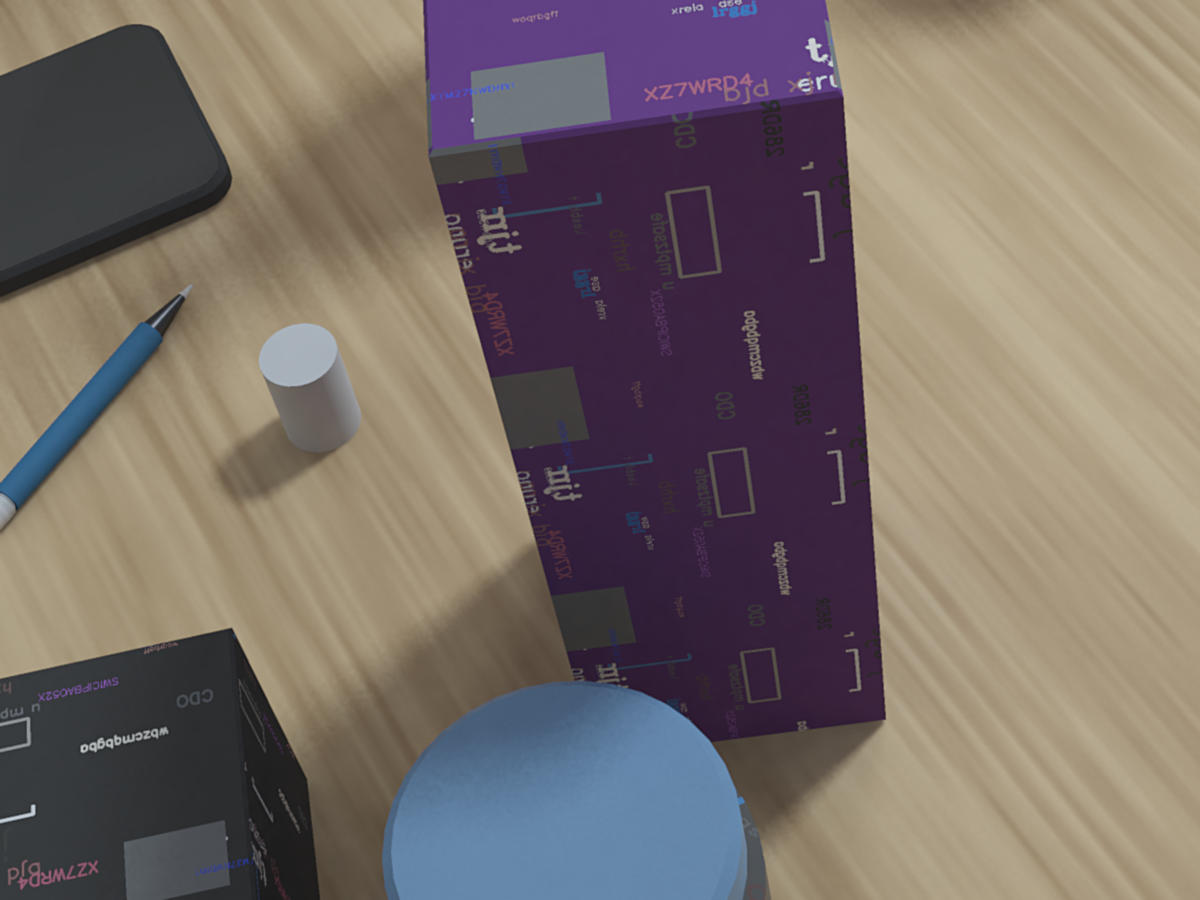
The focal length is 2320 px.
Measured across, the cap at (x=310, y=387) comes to 0.019 meters.
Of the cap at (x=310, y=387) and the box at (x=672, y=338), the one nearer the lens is the box.
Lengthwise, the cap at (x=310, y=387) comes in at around 0.033 meters.
